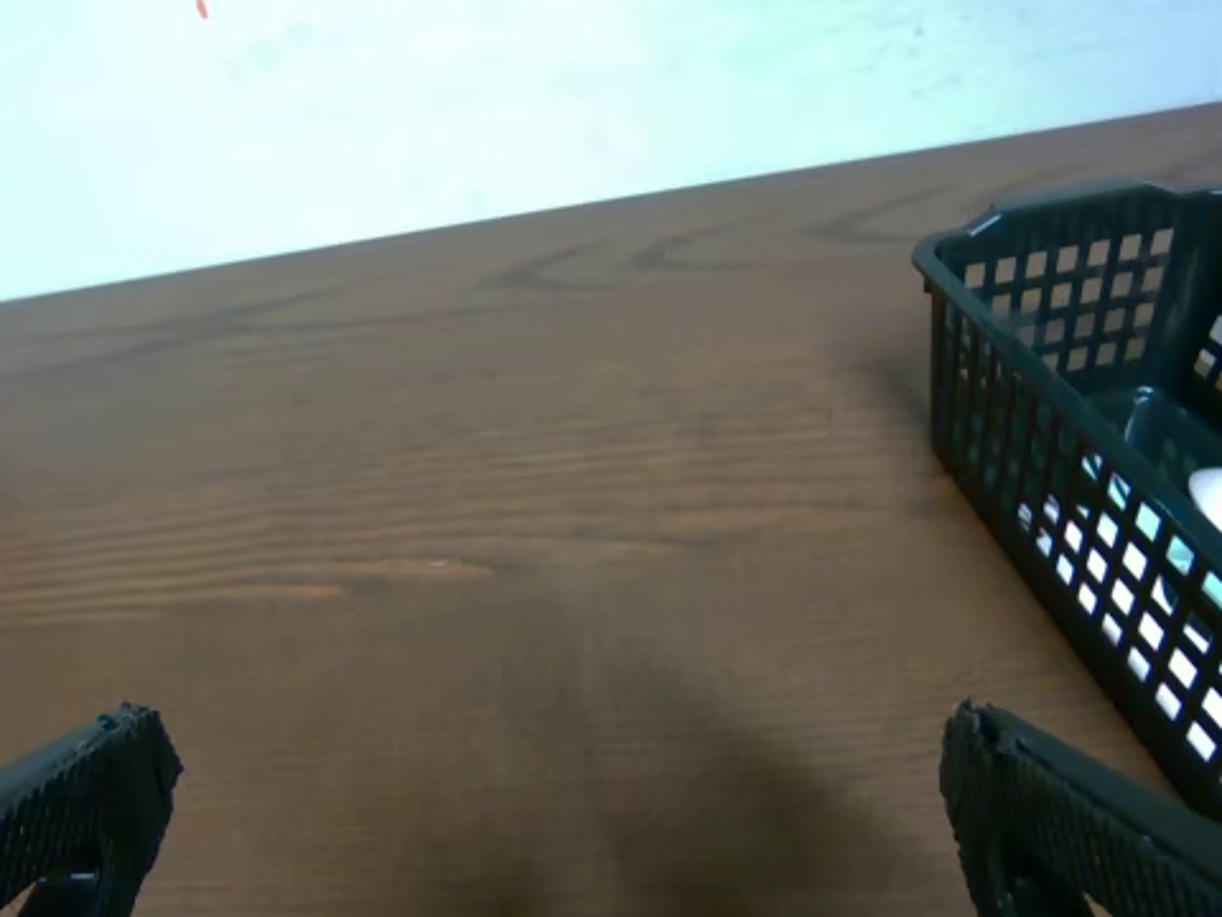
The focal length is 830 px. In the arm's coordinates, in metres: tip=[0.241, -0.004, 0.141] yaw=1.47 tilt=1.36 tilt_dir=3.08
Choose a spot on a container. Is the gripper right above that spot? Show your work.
Container: pixel (1144, 306)
Spot straight below the gripper: below the picture
Error right in the picture: about 0.223 m
Error up in the picture: about 0.242 m
Picture right, in the arm's axes = (cos(yaw), sin(yaw)) = (cos(1.47), sin(1.47)) = (0.101, 0.995)
Picture up, in the arm's axes = (-sin(yaw), cos(yaw)) = (-0.995, 0.101)
Move = error right * picture right + error up * picture up = 0.223 * (0.101, 0.995) + 0.242 * (-0.995, 0.101) = (-0.218, 0.246) m
Target = tip + move = (0.241, -0.004) + (-0.218, 0.246) = (0.023, 0.242) m
Length of the move = sqrt((-0.218)^2 + 0.246^2) = 0.329 m
Lined up (within 0.02 m)? 0.329 >= 0.02, so no
